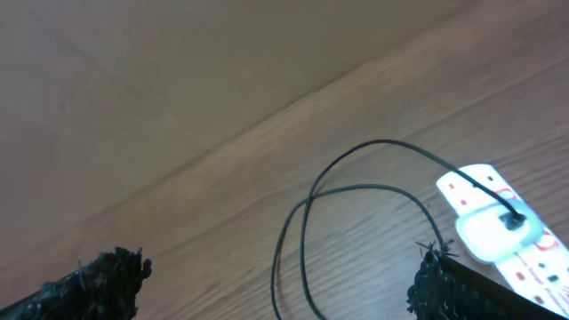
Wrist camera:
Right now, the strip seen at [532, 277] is 31.6 cm from the gripper tips.
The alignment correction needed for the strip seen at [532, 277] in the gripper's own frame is 24.3 cm right and 15.1 cm down.
